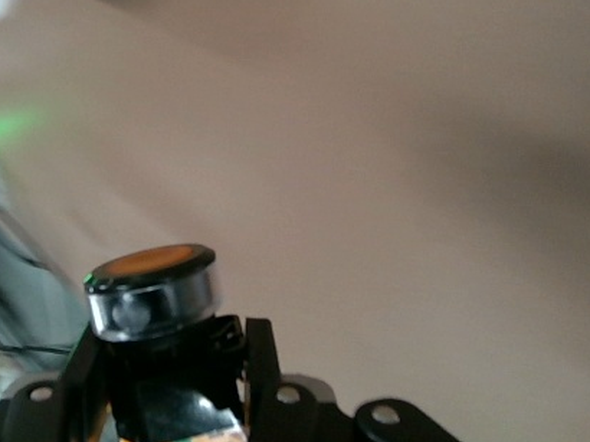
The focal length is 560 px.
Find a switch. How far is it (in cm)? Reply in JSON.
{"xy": [153, 292], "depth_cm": 13.5}
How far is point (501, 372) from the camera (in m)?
0.388
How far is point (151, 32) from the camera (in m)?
0.505
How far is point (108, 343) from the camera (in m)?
0.142
